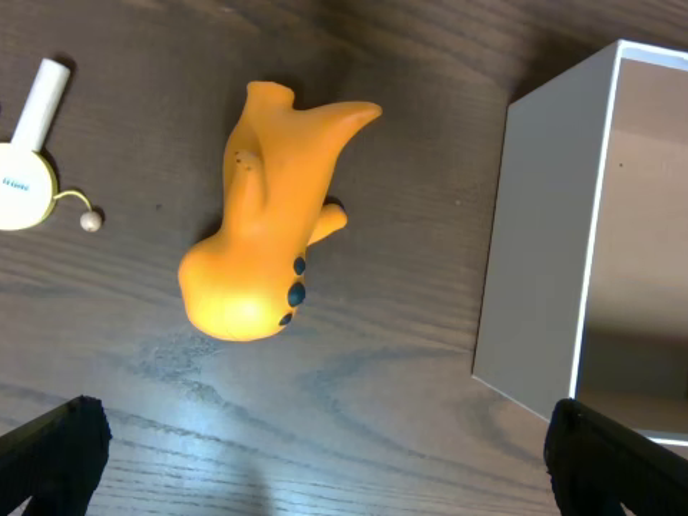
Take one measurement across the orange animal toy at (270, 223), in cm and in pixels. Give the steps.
Real size ≈ 12.8 cm
Edge pixels: (227, 338), (314, 109)
Size in pixels = √((314 − 227)² + (338 − 109)²) = 245 px
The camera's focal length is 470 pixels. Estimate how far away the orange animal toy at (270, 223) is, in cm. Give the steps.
Depth = focal length × real size ÷ size in pixels = 470 × 12.8 ÷ 245 = 24.6 cm
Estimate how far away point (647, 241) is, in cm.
33.0
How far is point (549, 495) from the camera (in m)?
0.326
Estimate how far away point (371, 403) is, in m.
0.308
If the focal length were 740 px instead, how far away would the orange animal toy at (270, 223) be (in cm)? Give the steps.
Depth = focal length × real size ÷ size in pixels = 740 × 12.8 ÷ 245 = 38.7 cm
